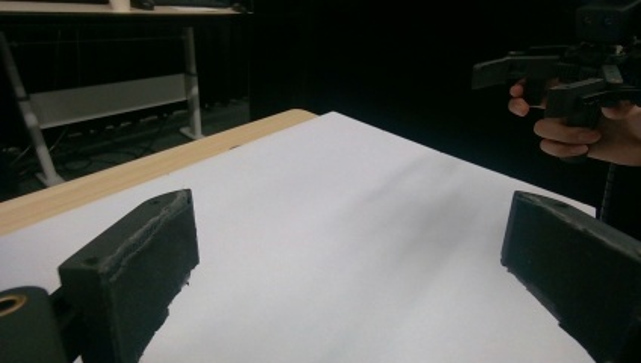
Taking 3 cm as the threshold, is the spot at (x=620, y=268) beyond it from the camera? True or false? true
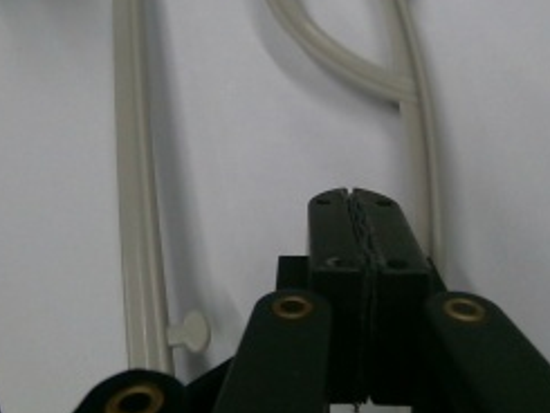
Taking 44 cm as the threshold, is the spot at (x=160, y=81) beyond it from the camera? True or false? false
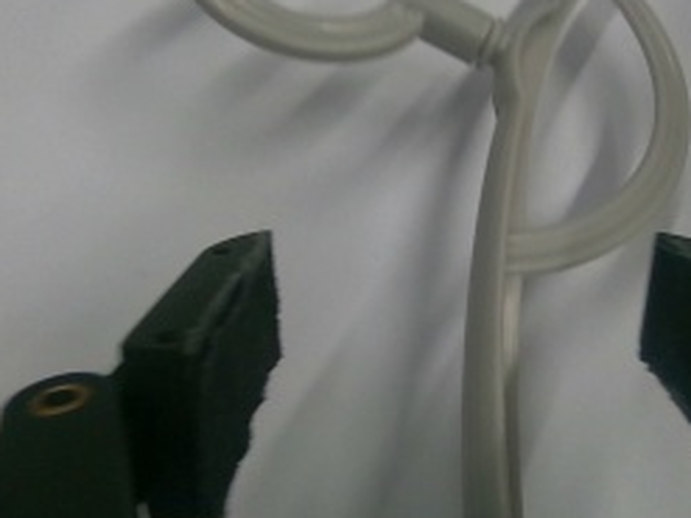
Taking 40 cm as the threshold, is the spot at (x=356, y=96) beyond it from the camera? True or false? false
